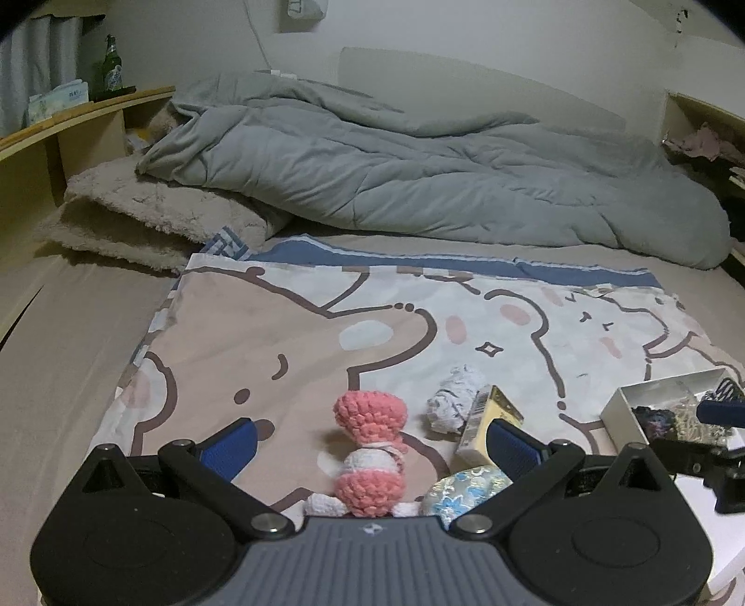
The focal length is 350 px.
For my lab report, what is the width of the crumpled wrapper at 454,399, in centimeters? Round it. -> 4 centimeters
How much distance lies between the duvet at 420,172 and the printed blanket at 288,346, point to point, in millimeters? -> 486 millimeters
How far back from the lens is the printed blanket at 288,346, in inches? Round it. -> 16 inches
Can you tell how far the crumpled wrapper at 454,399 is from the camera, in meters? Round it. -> 0.32 meters
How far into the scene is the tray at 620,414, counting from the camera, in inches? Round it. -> 12 inches
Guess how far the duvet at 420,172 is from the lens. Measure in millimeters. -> 666 millimeters
